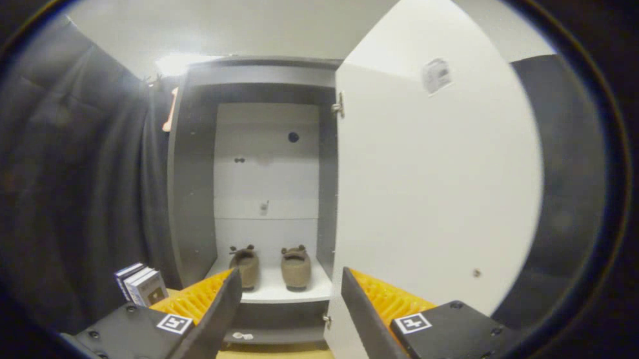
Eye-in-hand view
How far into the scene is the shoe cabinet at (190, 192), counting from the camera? 0.418 meters
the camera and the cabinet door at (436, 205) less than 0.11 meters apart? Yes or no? no
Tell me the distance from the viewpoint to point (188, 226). 0.388 meters
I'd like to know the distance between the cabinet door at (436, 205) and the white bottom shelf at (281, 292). 0.416 meters
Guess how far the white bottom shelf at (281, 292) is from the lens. 0.424 meters
